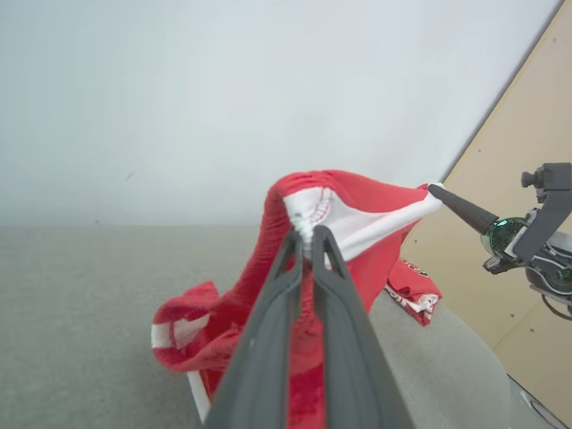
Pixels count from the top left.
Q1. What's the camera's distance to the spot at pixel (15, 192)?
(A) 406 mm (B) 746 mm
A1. A

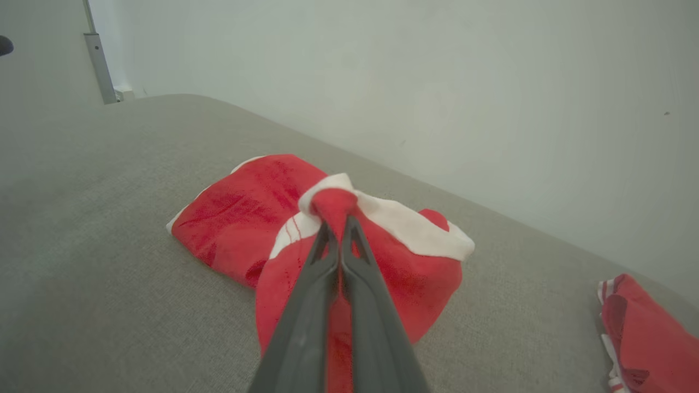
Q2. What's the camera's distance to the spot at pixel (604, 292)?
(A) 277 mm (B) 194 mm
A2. A

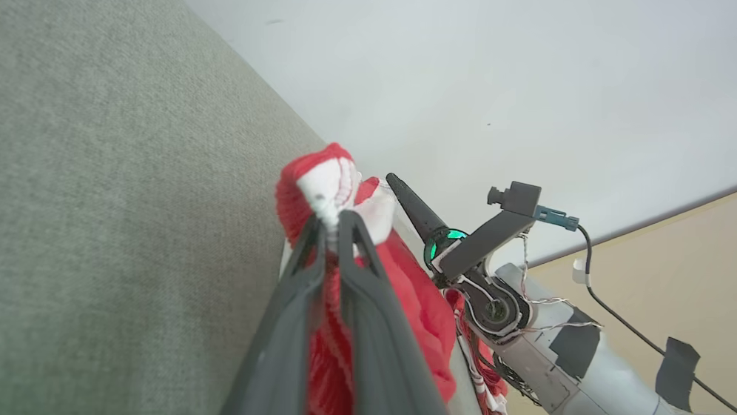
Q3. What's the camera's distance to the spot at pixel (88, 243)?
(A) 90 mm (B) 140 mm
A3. A

